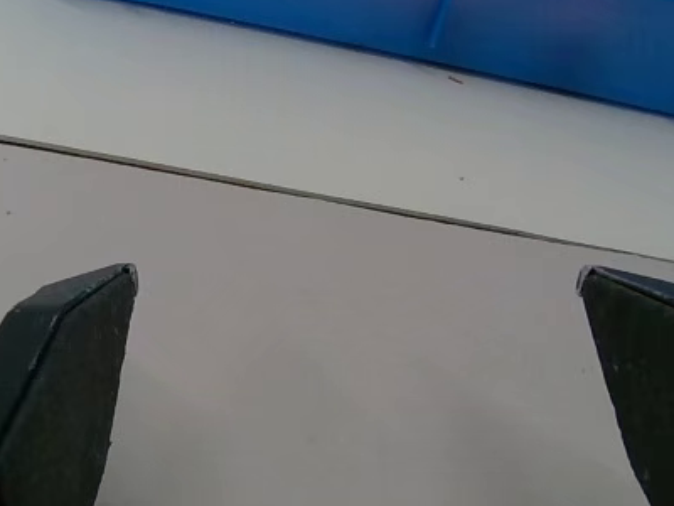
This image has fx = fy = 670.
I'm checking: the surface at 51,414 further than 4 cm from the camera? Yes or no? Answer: yes
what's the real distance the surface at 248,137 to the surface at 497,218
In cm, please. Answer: ~7.2 cm
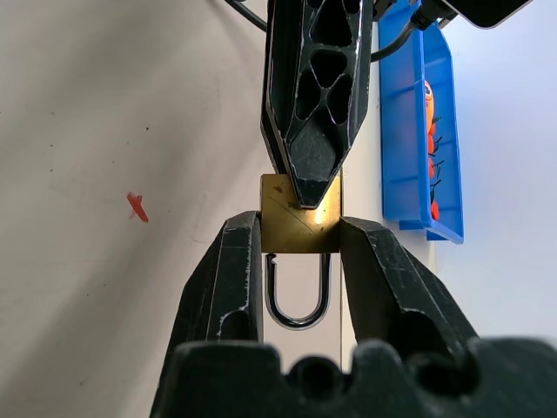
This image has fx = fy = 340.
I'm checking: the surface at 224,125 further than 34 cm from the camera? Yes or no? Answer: no
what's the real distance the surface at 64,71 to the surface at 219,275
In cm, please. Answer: ~12.8 cm
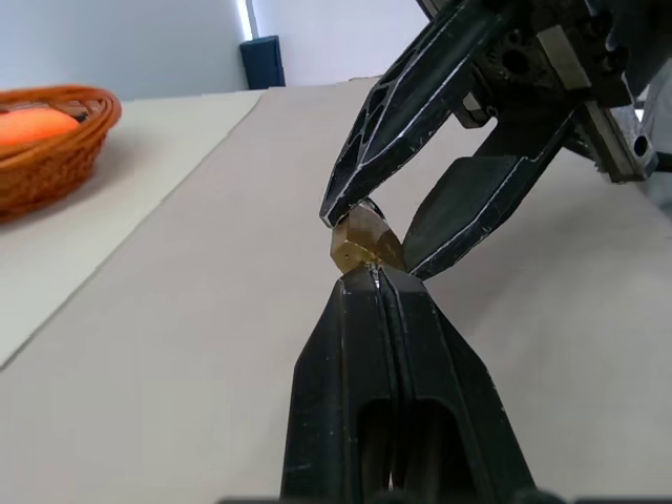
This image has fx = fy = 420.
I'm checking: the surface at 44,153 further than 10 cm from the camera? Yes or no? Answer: yes
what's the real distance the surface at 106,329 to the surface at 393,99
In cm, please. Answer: ~20.3 cm
